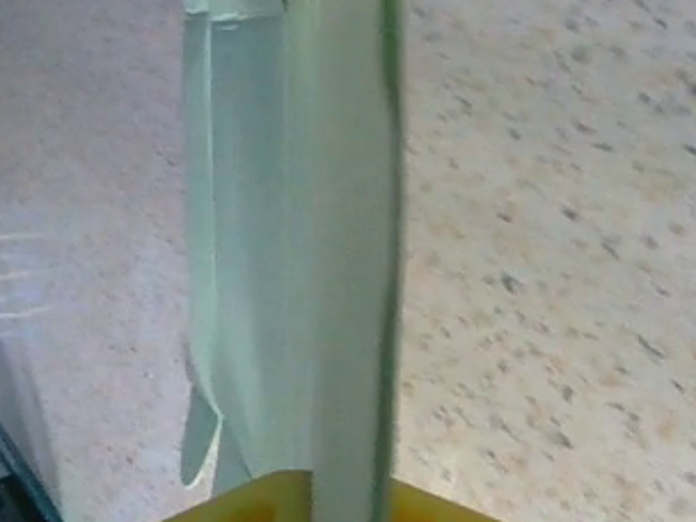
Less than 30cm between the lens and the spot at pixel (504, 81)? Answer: Yep
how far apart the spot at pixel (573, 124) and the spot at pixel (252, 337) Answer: ~14.7cm
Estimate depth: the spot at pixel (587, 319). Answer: ~20.6cm
